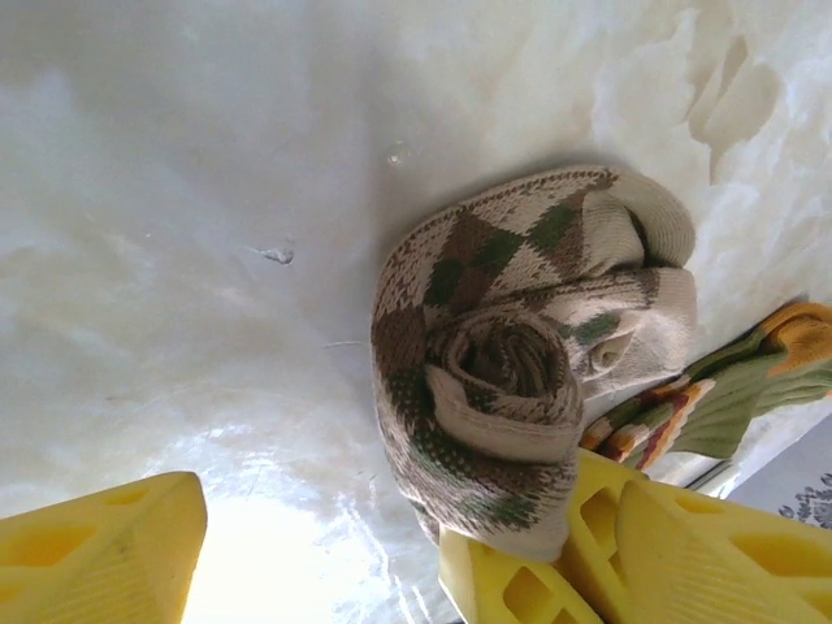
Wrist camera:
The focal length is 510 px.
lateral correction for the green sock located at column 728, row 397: right
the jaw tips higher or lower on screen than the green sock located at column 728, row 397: lower
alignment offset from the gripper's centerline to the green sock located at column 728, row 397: 7 in to the right and 4 in down
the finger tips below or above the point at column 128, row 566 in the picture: above
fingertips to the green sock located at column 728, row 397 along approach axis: 6 in
